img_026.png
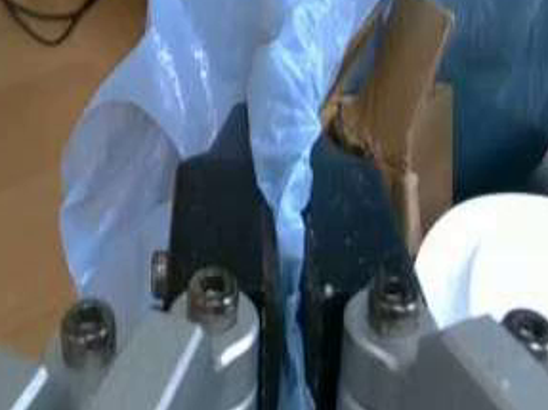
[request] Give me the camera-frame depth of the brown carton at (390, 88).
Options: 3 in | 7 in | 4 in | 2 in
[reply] 7 in
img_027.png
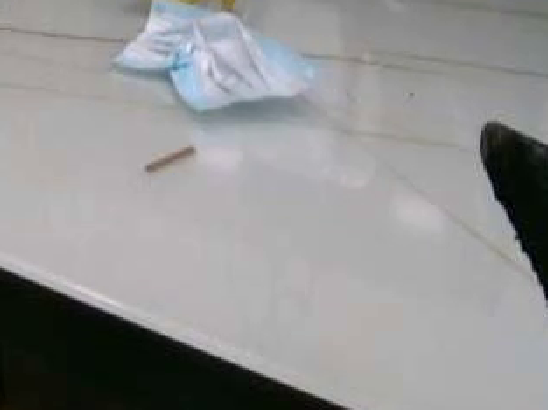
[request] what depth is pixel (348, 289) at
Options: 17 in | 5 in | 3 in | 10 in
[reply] 10 in
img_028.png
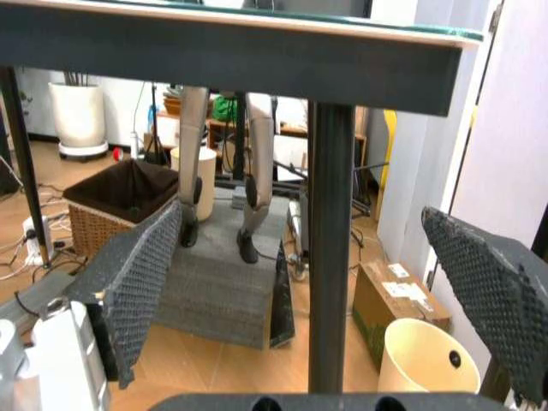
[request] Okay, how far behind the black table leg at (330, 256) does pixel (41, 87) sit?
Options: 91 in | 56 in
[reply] 91 in
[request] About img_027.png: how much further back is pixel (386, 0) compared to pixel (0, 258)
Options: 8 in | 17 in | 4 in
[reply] 17 in
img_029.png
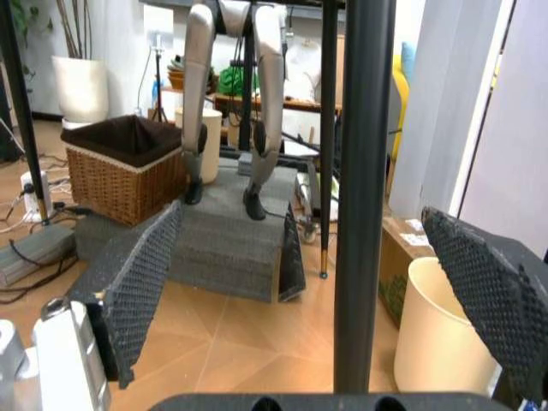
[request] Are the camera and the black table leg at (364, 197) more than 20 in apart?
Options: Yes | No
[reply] No
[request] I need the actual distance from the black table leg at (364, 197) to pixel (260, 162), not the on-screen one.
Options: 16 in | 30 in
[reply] 30 in
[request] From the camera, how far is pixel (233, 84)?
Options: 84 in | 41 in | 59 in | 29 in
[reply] 84 in
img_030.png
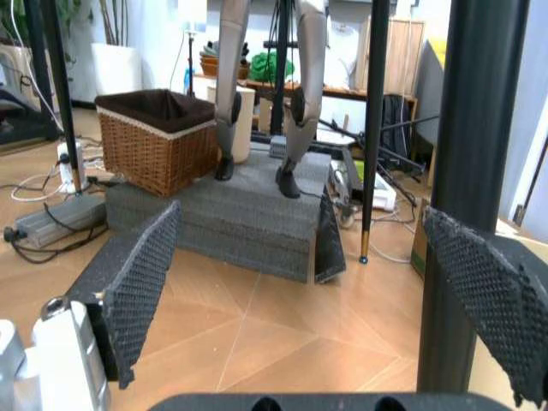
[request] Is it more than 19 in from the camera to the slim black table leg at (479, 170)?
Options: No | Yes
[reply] No
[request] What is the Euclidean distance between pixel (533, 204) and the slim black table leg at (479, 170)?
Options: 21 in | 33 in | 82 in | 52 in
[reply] 33 in
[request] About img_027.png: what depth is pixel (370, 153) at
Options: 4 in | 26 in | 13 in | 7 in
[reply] 13 in
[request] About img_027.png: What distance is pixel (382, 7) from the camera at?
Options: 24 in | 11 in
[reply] 24 in
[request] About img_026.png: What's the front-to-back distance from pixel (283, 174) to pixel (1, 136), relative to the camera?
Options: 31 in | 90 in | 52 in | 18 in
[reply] 31 in
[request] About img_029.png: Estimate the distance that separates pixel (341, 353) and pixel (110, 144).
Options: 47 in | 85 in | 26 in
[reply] 47 in
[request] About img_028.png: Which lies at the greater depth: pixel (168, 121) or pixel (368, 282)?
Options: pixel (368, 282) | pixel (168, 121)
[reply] pixel (168, 121)
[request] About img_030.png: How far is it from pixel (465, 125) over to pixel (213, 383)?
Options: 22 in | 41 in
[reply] 22 in
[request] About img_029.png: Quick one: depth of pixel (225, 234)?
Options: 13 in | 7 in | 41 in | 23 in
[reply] 41 in
